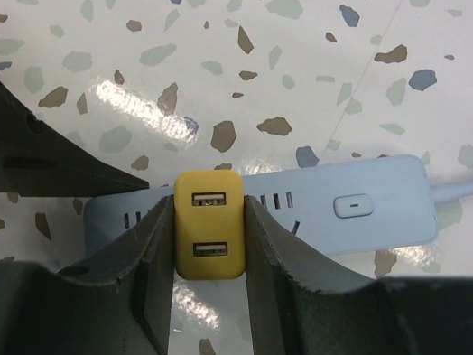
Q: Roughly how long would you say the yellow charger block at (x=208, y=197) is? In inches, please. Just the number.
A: 1.6
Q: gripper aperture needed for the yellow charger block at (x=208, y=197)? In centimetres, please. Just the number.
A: 2.5
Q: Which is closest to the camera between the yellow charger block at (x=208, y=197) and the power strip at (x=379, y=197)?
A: yellow charger block
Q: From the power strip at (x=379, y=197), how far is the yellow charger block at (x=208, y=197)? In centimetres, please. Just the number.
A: 9.2
